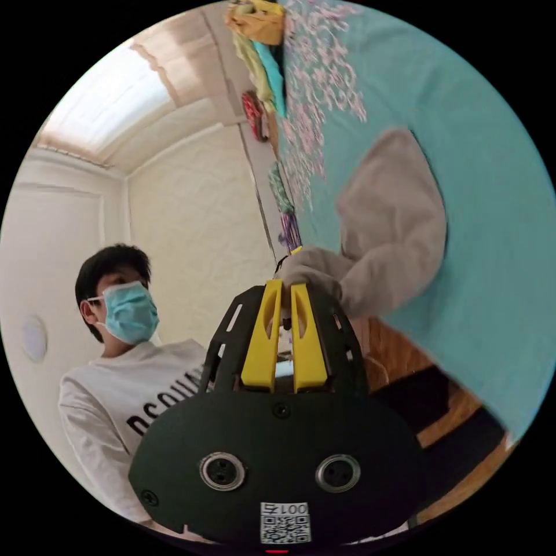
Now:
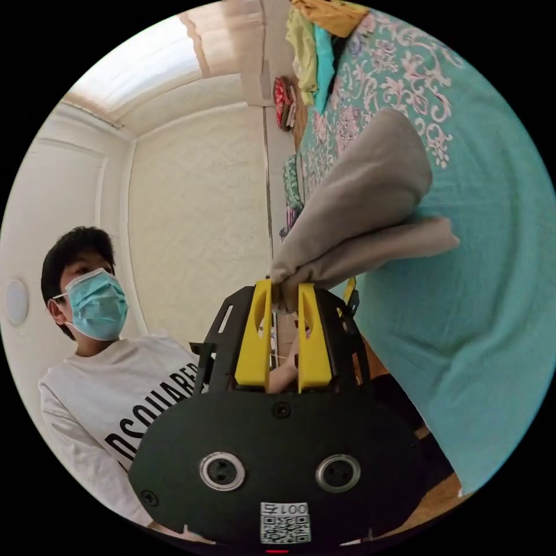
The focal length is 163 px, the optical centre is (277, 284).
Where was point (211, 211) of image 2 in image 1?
[210, 231]
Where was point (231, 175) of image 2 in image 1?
[223, 194]
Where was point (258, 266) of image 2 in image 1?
[263, 274]
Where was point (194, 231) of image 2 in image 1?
[198, 253]
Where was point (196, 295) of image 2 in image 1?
[211, 312]
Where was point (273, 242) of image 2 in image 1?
[274, 249]
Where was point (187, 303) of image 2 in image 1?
[203, 322]
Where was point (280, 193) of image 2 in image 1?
[271, 200]
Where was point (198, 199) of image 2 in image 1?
[197, 222]
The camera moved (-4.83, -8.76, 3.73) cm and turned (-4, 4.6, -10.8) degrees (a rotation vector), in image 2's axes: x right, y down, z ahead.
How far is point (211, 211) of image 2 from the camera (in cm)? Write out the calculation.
Same point in image 1: (210, 231)
Lens distortion: too large to triangulate
Estimated depth ≈ 169.0 cm
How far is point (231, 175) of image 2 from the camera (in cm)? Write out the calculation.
Same point in image 1: (223, 194)
Lens distortion: too large to triangulate
Estimated depth ≈ 158.9 cm
